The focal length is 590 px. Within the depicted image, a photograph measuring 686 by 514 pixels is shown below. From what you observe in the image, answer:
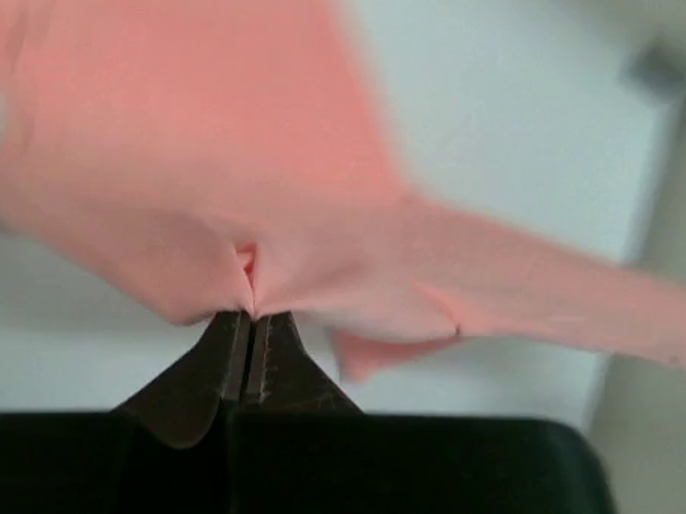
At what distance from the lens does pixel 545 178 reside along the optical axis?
2.575 feet

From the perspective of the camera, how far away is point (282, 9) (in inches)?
20.16

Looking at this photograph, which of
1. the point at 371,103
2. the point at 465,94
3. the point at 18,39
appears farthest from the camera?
the point at 465,94

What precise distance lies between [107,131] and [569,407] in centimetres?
73.6

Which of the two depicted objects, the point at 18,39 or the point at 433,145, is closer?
the point at 18,39

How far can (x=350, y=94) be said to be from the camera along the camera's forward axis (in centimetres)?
57.1

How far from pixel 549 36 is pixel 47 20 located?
0.597 metres

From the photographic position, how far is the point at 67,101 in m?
0.407

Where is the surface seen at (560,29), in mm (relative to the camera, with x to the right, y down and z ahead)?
(266, -281, 751)

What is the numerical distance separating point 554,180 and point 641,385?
0.326 metres

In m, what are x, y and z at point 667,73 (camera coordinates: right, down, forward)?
(0.427, -0.244, 0.822)

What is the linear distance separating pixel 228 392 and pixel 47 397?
1.369 ft

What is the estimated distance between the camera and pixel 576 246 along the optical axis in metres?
0.845

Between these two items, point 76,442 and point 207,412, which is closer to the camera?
point 76,442

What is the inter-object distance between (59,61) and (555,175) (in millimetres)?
621

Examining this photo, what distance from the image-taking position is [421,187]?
65.3cm

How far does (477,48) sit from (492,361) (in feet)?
1.223

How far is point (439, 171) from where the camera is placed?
2.186 ft

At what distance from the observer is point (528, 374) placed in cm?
80.7

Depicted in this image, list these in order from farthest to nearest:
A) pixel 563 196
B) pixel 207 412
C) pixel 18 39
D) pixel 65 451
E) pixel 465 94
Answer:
pixel 563 196
pixel 465 94
pixel 18 39
pixel 207 412
pixel 65 451

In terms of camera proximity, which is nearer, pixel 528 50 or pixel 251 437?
pixel 251 437

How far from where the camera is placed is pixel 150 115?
1.462ft

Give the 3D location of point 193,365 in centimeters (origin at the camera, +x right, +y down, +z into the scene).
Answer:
(-2.5, 1.8, 9.7)
